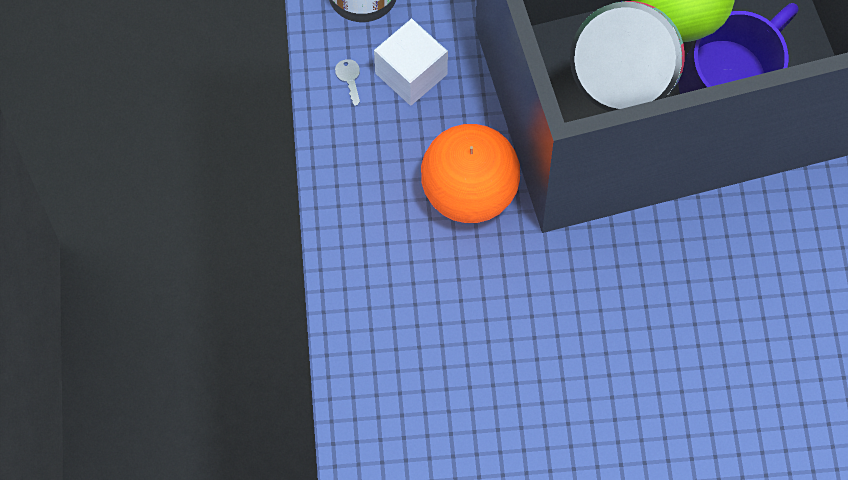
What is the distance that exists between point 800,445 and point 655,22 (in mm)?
352

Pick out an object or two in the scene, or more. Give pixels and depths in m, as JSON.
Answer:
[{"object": "cube", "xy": [411, 62], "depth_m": 1.617}]

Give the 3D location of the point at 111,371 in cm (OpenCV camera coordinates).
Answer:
(-37.3, 15.7, 232.7)

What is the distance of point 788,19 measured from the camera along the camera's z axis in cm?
157.2

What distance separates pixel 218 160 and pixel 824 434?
1101mm

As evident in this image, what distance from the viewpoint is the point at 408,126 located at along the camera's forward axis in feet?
5.387

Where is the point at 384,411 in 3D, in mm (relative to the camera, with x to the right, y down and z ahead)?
(-31, 136, 1541)

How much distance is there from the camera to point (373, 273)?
5.212ft

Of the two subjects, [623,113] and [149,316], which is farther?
[149,316]

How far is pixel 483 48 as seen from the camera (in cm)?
166.3

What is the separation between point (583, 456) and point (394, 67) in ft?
1.174

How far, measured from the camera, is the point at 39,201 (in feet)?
7.443

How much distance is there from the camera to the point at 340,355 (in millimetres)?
1560

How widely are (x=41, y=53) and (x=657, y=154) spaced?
1201 millimetres

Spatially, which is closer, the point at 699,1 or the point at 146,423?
the point at 699,1

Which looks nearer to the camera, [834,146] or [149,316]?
[834,146]

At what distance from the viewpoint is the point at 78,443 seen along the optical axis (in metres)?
2.291

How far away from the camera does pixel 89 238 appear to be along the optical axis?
239.6 cm
